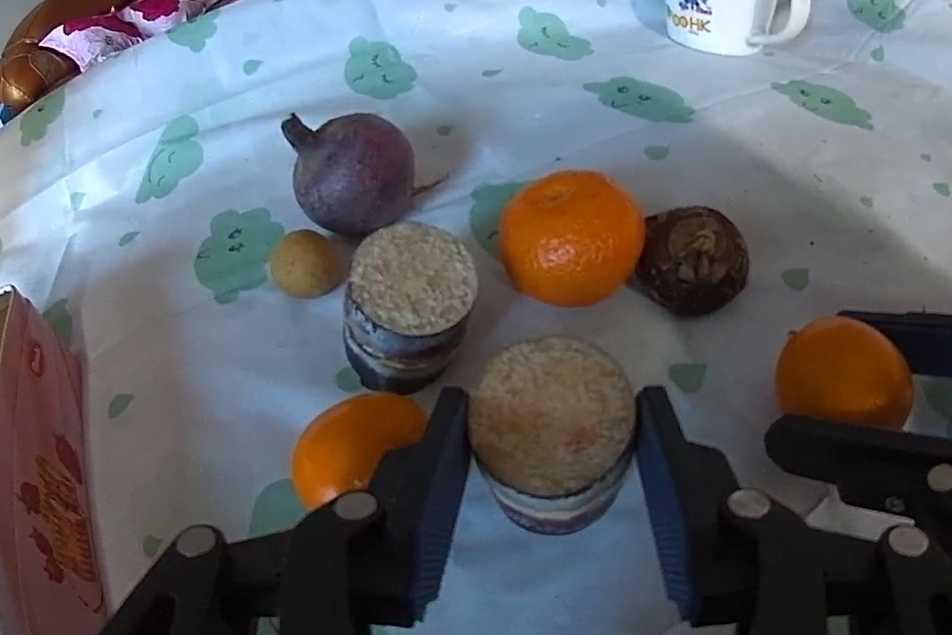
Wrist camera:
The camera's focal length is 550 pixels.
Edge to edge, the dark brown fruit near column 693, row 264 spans 36 mm.
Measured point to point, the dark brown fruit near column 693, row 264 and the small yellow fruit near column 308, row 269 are 133 mm apart.
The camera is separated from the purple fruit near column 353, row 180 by 190 mm.
